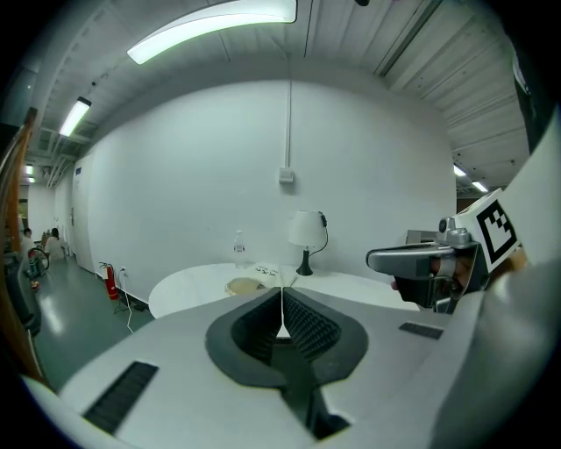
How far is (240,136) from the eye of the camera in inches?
31.01

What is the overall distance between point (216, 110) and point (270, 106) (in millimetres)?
414

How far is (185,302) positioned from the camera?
1.309ft

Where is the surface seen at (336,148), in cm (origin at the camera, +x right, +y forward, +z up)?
(36.7, 79.1, 51.5)

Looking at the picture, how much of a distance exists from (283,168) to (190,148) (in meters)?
0.73

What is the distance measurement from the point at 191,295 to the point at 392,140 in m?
1.62

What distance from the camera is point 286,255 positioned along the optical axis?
0.85 m

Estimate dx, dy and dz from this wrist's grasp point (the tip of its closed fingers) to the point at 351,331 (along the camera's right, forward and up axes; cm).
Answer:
(2.3, -6.5, 0.6)

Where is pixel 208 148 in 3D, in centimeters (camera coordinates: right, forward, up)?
(-52.4, 79.4, 53.8)

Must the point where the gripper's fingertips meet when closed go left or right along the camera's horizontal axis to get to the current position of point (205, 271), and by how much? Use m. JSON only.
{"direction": "left", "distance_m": 0.441}

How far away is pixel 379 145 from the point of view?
0.78 metres

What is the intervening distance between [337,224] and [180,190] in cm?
114.4

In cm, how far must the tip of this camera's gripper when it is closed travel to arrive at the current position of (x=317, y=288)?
56.4

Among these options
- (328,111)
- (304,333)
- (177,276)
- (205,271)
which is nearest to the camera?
(304,333)

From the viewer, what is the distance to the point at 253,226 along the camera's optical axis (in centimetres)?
83.6

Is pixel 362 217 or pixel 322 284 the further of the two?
pixel 362 217

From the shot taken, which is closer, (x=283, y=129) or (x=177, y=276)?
(x=177, y=276)

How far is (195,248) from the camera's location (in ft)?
2.77

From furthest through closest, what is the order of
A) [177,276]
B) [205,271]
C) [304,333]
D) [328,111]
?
[328,111], [205,271], [177,276], [304,333]

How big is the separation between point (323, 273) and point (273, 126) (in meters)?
1.01

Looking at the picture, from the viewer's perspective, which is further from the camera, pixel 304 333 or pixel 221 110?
pixel 221 110

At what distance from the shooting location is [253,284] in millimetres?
491

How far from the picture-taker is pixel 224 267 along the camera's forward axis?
753mm

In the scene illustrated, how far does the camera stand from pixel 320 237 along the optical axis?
2.125ft

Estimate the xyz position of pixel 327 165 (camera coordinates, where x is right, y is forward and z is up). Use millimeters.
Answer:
(298, 803, 388)

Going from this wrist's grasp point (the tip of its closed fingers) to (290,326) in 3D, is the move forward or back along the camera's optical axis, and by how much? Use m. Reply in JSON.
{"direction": "back", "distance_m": 0.023}

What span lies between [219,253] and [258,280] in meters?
0.48
